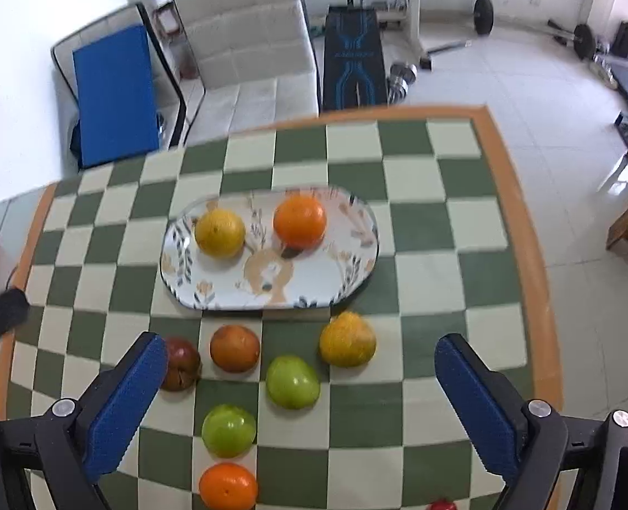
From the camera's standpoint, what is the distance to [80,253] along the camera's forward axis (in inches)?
18.86

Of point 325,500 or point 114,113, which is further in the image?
point 114,113

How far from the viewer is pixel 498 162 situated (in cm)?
44.4

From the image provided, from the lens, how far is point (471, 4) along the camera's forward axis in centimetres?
167.4

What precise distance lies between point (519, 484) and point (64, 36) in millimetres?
1537

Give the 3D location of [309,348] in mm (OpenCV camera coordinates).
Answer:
(-5, 107, 378)

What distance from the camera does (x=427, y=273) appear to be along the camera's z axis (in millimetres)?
396

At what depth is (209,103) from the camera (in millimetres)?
1036

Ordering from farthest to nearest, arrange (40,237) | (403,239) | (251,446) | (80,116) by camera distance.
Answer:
1. (80,116)
2. (40,237)
3. (403,239)
4. (251,446)

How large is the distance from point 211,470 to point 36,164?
1.09 metres

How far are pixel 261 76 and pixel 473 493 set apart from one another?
121.6 cm

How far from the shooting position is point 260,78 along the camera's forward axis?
1.05 meters

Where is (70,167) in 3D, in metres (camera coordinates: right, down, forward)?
(-0.899, -0.316, 0.991)

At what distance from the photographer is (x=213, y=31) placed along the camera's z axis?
885mm

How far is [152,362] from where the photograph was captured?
0.325ft

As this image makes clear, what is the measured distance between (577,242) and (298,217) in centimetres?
133.1

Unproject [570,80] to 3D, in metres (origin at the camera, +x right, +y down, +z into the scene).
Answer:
(1.673, -1.090, 1.493)

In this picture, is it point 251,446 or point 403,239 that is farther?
point 403,239

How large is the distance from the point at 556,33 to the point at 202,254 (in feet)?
9.14

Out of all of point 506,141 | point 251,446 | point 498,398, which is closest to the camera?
point 498,398

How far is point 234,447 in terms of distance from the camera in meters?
0.30

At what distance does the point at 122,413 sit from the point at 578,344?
1.39 m

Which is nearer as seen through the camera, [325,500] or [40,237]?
[325,500]
